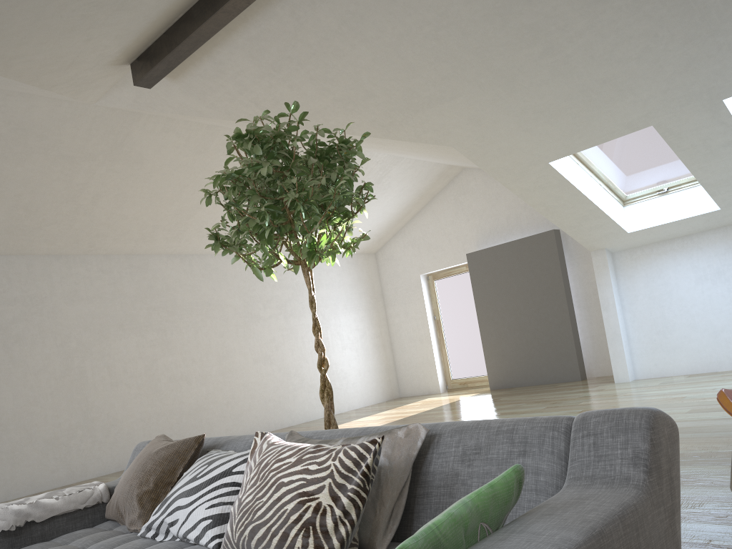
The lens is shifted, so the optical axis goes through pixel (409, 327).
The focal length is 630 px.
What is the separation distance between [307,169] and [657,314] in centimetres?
638

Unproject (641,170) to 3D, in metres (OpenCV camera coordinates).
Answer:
(2.56, -1.73, 7.02)

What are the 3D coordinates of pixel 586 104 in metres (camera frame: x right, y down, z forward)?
(1.52, -1.91, 5.45)

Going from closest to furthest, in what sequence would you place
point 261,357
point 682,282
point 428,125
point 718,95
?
point 718,95 → point 428,125 → point 682,282 → point 261,357

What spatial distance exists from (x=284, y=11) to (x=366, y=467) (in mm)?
4230

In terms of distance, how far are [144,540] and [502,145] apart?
4.98 metres

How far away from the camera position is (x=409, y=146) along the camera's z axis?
6814mm

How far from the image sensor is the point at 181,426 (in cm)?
865

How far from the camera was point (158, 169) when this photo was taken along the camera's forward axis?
723 cm

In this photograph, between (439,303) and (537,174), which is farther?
(439,303)

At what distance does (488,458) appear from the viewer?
5.38 feet

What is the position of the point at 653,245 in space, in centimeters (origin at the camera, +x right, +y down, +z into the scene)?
(300, -101, 783)

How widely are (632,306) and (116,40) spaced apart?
6.31 m

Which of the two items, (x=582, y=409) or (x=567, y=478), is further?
(x=582, y=409)

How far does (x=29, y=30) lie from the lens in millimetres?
3878

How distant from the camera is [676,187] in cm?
720

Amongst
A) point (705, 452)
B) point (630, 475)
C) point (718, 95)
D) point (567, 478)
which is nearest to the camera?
point (630, 475)

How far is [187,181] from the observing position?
7.65 m

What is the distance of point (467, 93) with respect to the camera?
17.8 feet

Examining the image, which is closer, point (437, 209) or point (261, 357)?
point (261, 357)

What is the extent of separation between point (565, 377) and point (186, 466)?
7.59 m

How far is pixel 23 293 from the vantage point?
7454mm

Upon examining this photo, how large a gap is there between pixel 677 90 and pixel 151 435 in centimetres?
723
